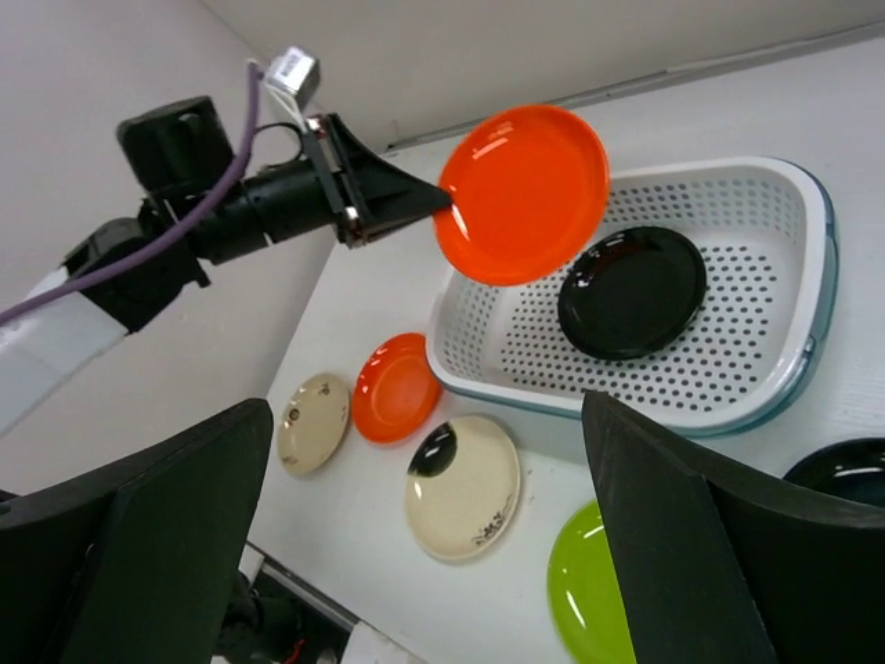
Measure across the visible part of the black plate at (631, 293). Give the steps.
Physical span: about 14.7 cm
Opposite edges: (577, 348), (687, 238)
Span in pixels = sqrt((687 - 577)^2 + (348 - 238)^2) = 156 px
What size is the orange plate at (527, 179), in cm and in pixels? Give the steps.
Physical span: about 14.6 cm
Opposite edges: (521, 107), (521, 282)
Span in pixels = 282 - 107 = 175 px
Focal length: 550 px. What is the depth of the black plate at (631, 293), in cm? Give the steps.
Distance from the camera = focal length * physical span / span in pixels = 550 * 14.7 / 156 = 51.8 cm
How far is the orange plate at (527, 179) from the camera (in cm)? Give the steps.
Distance from the camera = focal length * physical span / span in pixels = 550 * 14.6 / 175 = 45.9 cm
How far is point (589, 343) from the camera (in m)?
0.53
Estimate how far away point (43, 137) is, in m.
0.72
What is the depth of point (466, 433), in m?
0.61
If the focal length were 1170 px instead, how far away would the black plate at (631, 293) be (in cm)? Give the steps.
Distance from the camera = focal length * physical span / span in pixels = 1170 * 14.7 / 156 = 110.2 cm
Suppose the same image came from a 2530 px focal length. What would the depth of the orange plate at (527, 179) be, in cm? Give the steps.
Distance from the camera = focal length * physical span / span in pixels = 2530 * 14.6 / 175 = 211.1 cm
